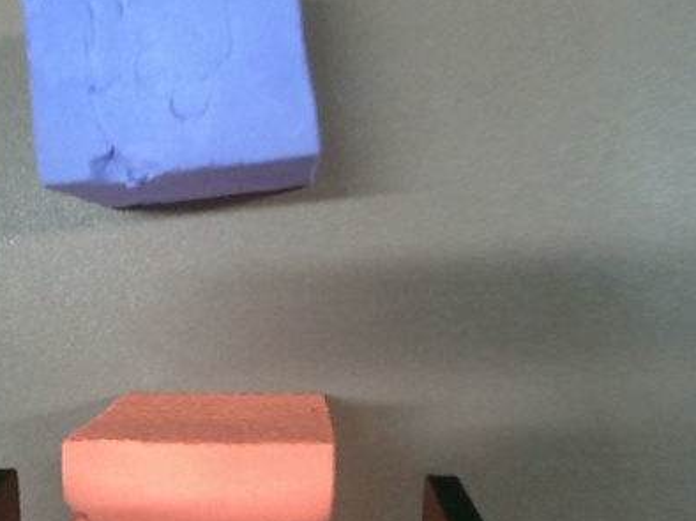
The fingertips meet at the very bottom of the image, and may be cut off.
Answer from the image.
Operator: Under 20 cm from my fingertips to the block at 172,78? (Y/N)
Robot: Y
